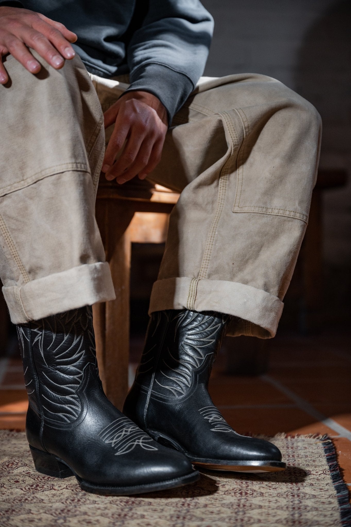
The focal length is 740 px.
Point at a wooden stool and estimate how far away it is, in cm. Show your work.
Position in the image: (118, 237)
Opposite edges: (107, 396), (137, 179)
Span in pixels = √((137 − 107)² + (396 − 179)²) = 219 px
True span ≈ 41.6 cm
Depth = focal length × true span / span in pixels = 740 × 41.6 / 219 = 140.6 cm
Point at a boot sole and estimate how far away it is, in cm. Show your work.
Position in the image: (67, 471)
Opposite edges: (35, 467), (193, 482)
Span in pixels = √((193 − 35)² + (482 − 467)²) = 159 px
True span ≈ 22.5 cm
Depth = focal length × true span / span in pixels = 740 × 22.5 / 159 = 104.7 cm
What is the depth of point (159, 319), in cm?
122.8
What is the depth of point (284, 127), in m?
1.217
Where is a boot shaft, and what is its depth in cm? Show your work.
Position in the image: (57, 363)
Opposite edges: (49, 423), (64, 312)
Span in pixels = √((64 − 49)² + (423 − 312)²) = 112 px
True span ≈ 16.5 cm
Depth = focal length × true span / span in pixels = 740 × 16.5 / 112 = 109.0 cm
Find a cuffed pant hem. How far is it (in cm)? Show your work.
Position in the image: (221, 300)
Opposite edges: (152, 288), (280, 316)
Span in pixels = √((280 − 152)² + (316 − 288)²) = 131 px
True span ≈ 20.8 cm
Depth = focal length × true span / span in pixels = 740 × 20.8 / 131 = 117.5 cm
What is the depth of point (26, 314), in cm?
105.9
